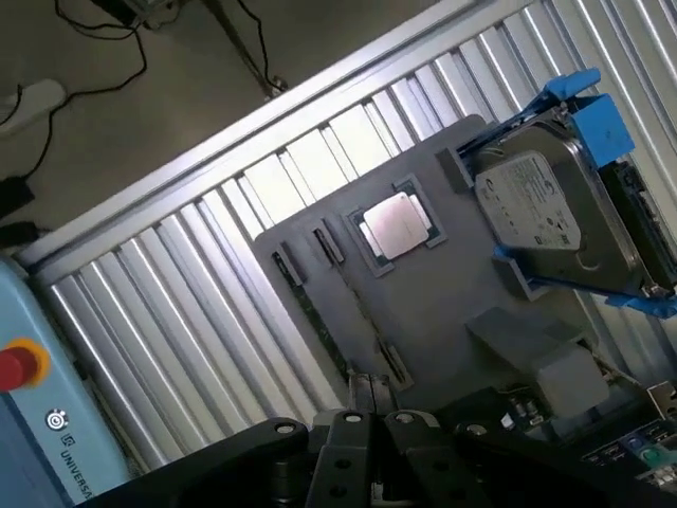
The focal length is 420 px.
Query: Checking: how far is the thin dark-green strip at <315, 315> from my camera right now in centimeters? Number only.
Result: 33.0
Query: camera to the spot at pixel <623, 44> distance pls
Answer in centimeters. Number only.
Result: 33.0
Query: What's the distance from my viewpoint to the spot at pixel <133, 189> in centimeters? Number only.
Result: 34.1
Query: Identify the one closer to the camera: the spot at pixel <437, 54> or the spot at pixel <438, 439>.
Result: spot at pixel <438, 439>
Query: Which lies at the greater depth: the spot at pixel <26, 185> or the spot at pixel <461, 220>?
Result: spot at pixel <26, 185>
